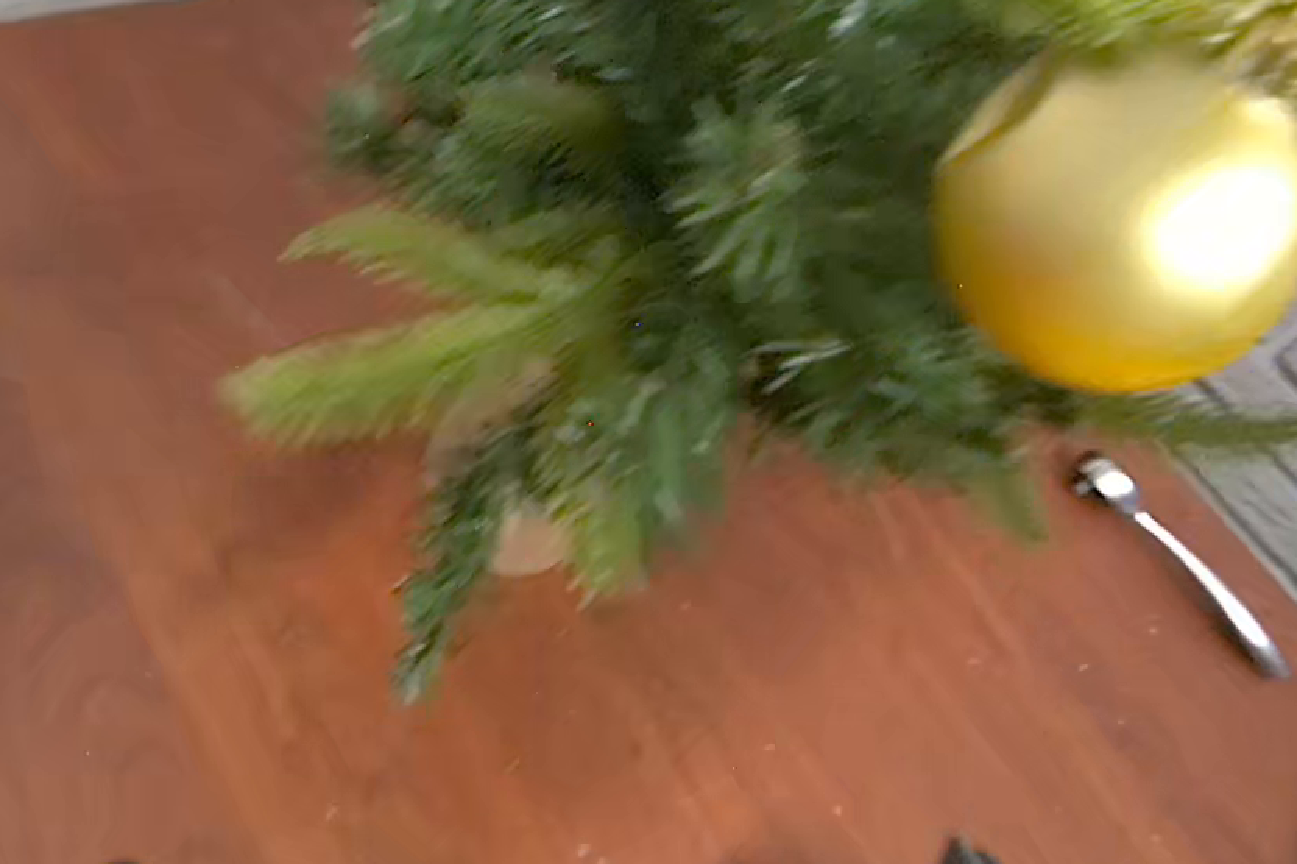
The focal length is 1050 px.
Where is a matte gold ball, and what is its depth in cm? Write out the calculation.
Location: (1130, 189)
Edge pixels: (1125, 62), (1134, 391)
Size in pixels = √((1134 - 1125)² + (391 - 62)²) = 329 px
Real size ≈ 5.2 cm
Depth = focal length · real size / size in pixels = 1050 · 5.2 / 329 = 16.6 cm
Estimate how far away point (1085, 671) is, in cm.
52.7
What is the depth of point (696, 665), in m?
0.444
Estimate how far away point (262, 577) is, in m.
0.394
